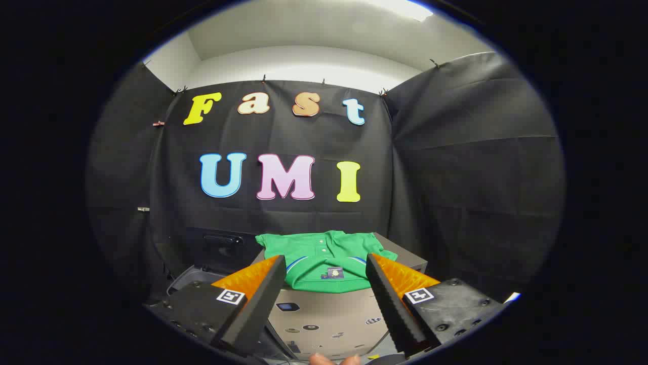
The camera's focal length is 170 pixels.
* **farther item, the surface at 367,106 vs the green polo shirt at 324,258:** The surface at 367,106
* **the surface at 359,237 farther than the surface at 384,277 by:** 13.6 in
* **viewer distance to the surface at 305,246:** 15.8 in
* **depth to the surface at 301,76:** 44.1 in
